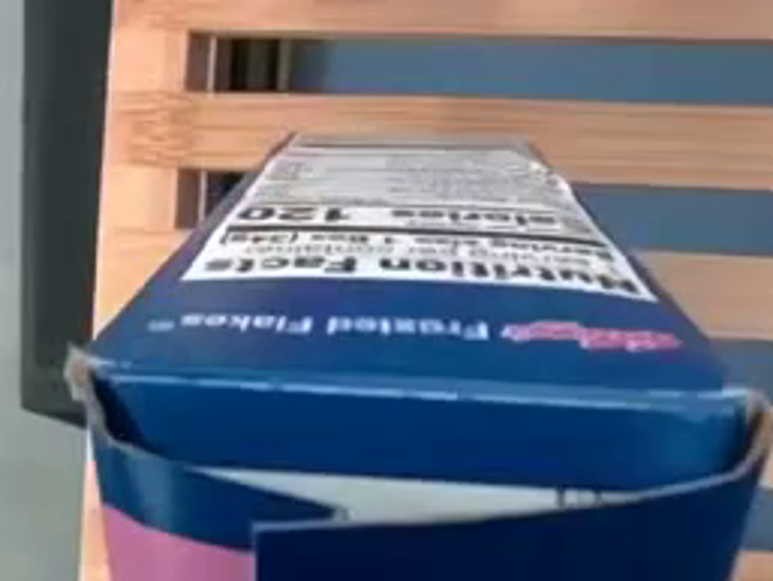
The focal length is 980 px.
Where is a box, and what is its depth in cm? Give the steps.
Pixel: (431, 441)
Edges: (109, 552), (735, 552)
Span in pixels = 735 − 109 = 626 px
True span ≈ 4.0 cm
Depth = focal length × true span / span in pixels = 980 × 4.0 / 626 = 6.3 cm
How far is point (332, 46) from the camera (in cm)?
19.0
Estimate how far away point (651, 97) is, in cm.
18.3
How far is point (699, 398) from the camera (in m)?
0.058
